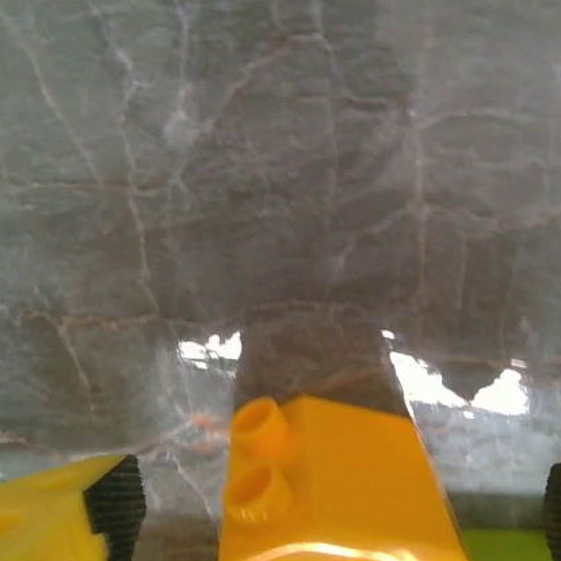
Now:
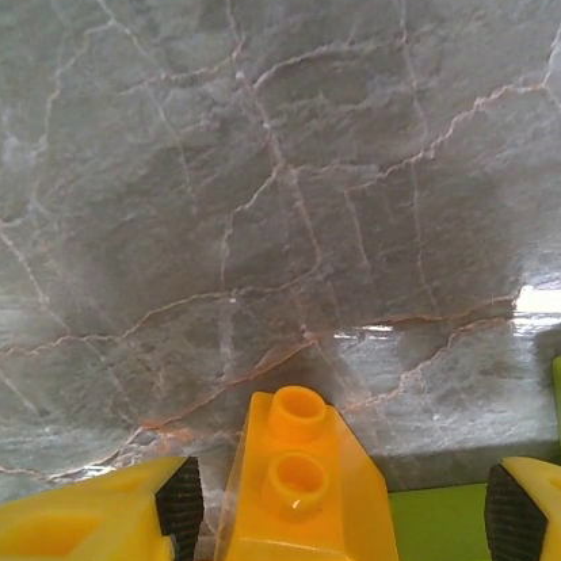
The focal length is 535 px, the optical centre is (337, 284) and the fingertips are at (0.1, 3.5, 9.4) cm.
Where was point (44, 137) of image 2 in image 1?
[212, 119]
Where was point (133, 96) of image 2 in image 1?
[311, 105]
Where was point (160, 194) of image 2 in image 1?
[300, 199]
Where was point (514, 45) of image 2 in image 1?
out of view
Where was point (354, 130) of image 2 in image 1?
[489, 186]
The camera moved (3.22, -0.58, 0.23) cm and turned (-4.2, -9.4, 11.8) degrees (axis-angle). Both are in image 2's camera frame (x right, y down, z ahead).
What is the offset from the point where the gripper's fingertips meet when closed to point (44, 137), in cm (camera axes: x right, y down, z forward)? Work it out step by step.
In image 1: (212, 119)
Lens distortion: small
Corrected for the turn = (212, 119) rotated by (4.2, 9.4, -11.8) degrees = (265, 101)
Disparity in x = 265 - 44 = 221 px
Pixels from centre = 265 - 337 = -72 px
Depth = (focal length · move right - pixels from centre · move ahead) / disparity = (535 · 3.22 - (-72) · 0.23) / 221 = (1722.7 - (-16.56)) / 221 = 1739.26 / 221 = 7.9 cm
Right of the camera = (x - centre x) · depth / focal length = (44 - 337) · 7.9 / 535 = -4.3 cm
Down from the camera = (y - centre y) · depth / focal length = (137 - 284) · 7.9 / 535 = -2.2 cm
From the fingertips = (right, down, depth) - fingertips = (-4.3, -2.2, 7.9) - (0.1, 3.5, 9.4) = (-4.4, -5.7, -1.5) cm
Would the fingertips close on that exact spot? no
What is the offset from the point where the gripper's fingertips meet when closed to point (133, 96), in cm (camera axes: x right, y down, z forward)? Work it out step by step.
In image 1: (311, 105)
Lens distortion: small
Corrected for the turn = (311, 105) rotated by (4.2, 9.4, -11.8) degrees = (358, 61)
Disparity in x = 358 - 133 = 225 px
Pixels from centre = 358 - 337 = 21 px
Depth = (focal length · move right - pixels from centre · move ahead) / disparity = (535 · 3.22 - 21 · 0.23) / 225 = (1722.7 - 4.83) / 225 = 1717.87 / 225 = 7.6 cm
Right of the camera = (x - centre x) · depth / focal length = (133 - 337) · 7.6 / 535 = -2.9 cm
Down from the camera = (y - centre y) · depth / focal length = (96 - 284) · 7.6 / 535 = -2.7 cm
From the fingertips = (right, down, depth) - fingertips = (-2.9, -2.7, 7.6) - (0.1, 3.5, 9.4) = (-3.0, -6.2, -1.8) cm
Would the fingertips close on that exact spot? no
